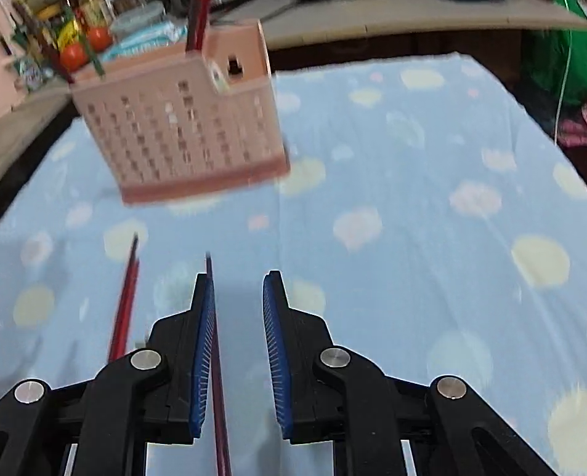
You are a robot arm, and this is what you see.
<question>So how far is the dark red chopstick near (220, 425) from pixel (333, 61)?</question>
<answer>67.7 centimeters.</answer>
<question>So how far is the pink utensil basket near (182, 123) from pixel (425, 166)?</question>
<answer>23.2 centimeters.</answer>
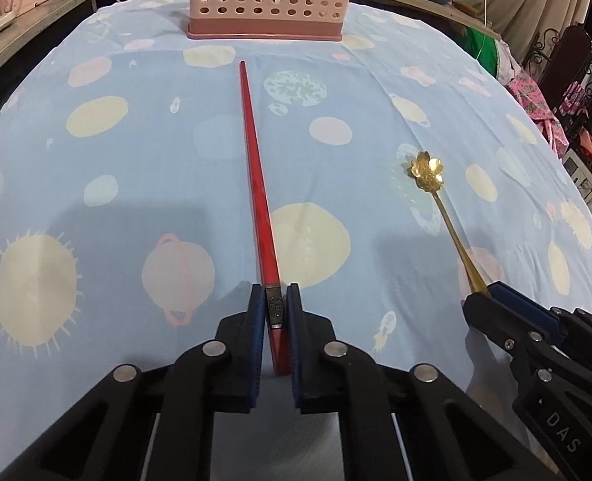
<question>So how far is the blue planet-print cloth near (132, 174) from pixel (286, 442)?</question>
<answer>15.9 centimeters.</answer>
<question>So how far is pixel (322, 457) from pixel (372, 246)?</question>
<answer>10.6 centimeters.</answer>
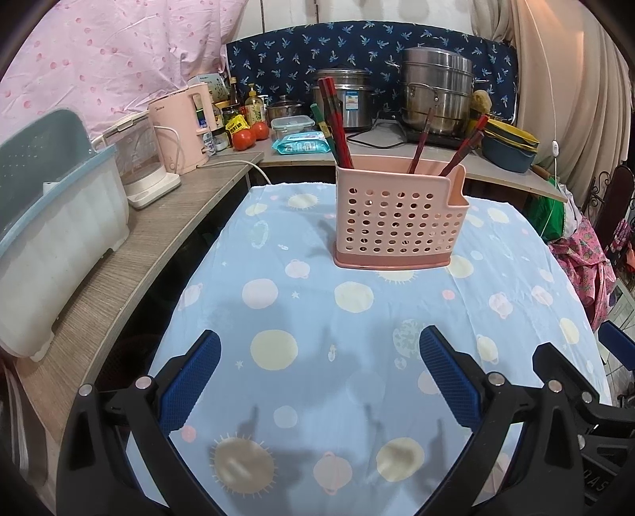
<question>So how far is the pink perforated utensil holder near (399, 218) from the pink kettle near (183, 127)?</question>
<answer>59.6 centimeters.</answer>
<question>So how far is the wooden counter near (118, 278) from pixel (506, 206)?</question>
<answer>82.9 centimeters.</answer>
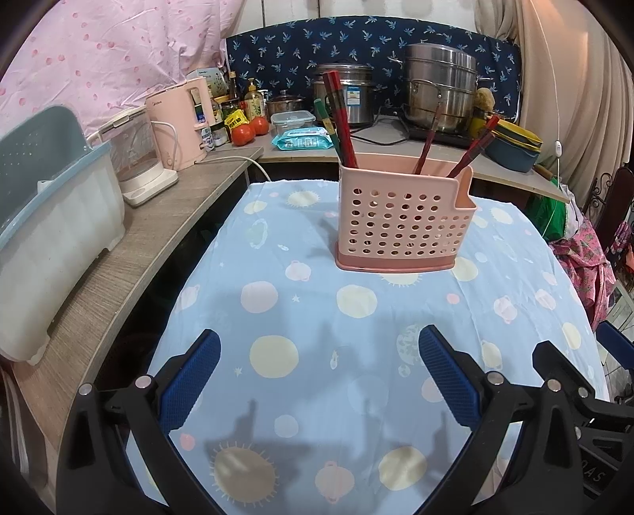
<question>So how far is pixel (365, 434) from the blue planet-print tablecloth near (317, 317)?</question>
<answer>14.3 centimeters.</answer>
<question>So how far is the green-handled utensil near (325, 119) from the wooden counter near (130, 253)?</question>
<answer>35.3 centimeters.</answer>
